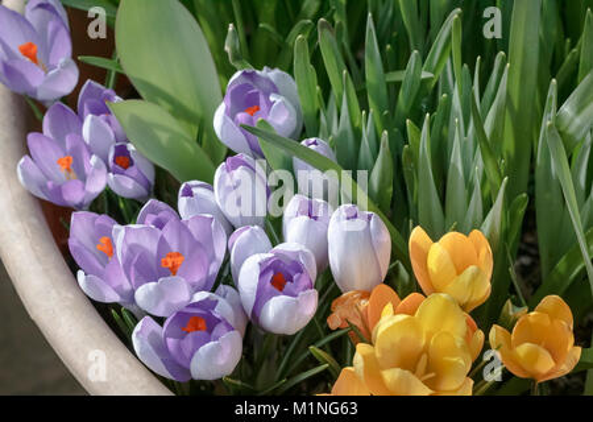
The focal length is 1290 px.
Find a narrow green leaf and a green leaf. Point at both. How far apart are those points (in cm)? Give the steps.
Narrow green leaf: pixel (164, 140), depth ≈ 67.8 cm
Green leaf: pixel (341, 176), depth ≈ 61.7 cm
Difference across the image ≈ 9.4 cm
Depth difference = 67.8 − 61.7 = 6.1 cm
Distance = √(difference across the image² + depth difference²) = √(9.4² + 6.1²) = 11.2 cm
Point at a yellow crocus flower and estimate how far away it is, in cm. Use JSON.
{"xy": [539, 342], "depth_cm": 59.3}
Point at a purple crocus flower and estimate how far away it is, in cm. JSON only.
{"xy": [170, 259], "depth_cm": 60.8}
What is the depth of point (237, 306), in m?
0.614
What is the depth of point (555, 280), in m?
0.659
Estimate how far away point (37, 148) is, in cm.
68.9
